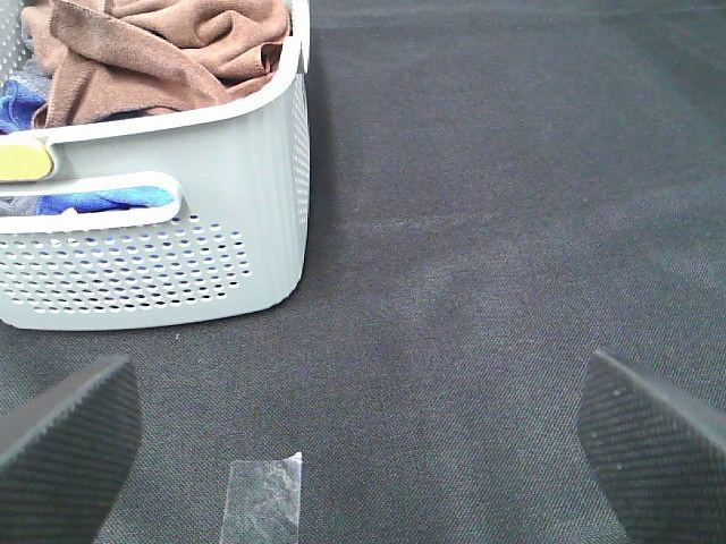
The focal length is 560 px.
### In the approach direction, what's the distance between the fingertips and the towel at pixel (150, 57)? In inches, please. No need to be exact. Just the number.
14

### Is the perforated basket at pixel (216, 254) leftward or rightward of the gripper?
left

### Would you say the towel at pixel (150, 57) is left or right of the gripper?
left

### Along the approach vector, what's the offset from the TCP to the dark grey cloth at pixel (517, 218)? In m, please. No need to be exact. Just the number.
0.36

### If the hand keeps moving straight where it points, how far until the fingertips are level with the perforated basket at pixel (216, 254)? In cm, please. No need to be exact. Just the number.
23

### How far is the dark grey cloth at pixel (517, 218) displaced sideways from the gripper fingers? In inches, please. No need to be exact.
6 to the right

